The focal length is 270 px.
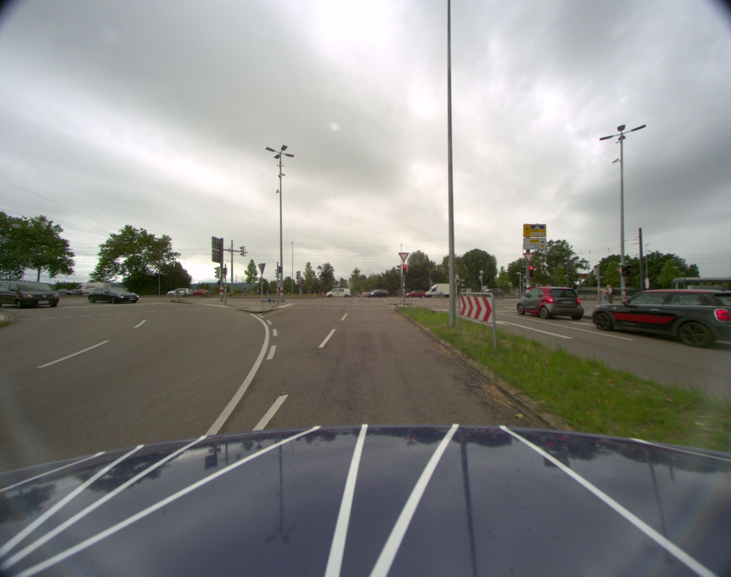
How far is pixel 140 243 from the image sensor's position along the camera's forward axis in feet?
190

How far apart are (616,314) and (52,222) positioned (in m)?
88.4

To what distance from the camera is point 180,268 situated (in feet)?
184

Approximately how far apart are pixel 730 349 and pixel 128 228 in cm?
7614

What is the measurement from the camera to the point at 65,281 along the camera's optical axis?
56530mm

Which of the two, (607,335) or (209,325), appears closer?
(607,335)

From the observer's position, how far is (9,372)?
5.82m

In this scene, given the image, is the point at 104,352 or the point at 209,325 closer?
the point at 104,352

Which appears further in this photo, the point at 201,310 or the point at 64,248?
the point at 64,248

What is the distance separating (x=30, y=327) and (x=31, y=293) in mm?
11508

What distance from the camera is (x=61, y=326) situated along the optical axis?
1236 centimetres

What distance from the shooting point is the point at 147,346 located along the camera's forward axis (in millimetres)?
8149

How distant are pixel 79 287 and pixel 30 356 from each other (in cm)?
6004

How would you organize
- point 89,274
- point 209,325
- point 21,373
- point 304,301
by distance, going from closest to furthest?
1. point 21,373
2. point 209,325
3. point 304,301
4. point 89,274

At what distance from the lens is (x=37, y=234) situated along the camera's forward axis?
53663 mm

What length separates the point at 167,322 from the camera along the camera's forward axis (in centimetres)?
1324

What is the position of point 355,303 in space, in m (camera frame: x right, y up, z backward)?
(-0.97, -1.41, -25.53)

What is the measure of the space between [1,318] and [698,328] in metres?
29.3

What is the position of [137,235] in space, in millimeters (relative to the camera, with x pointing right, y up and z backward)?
(-48781, 11367, -57357)

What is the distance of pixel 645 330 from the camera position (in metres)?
7.79

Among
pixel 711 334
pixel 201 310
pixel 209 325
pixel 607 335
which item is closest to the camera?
pixel 711 334

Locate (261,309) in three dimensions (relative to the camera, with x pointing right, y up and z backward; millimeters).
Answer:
(-7504, -1500, -19260)

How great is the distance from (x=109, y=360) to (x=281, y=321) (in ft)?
22.7
